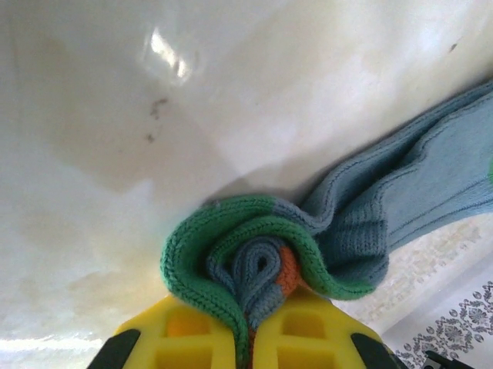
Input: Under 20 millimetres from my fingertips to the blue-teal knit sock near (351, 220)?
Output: No.
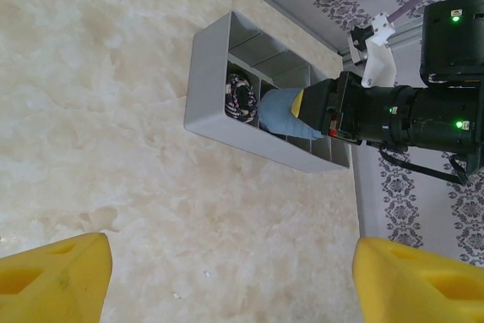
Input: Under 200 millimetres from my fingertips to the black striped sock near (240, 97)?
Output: No.
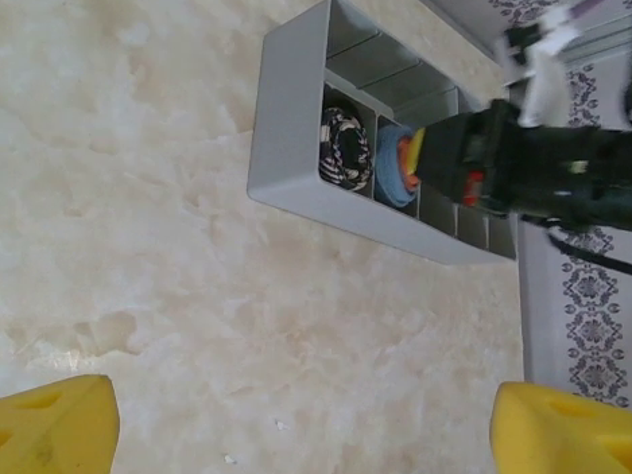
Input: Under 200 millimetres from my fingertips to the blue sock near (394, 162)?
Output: No.
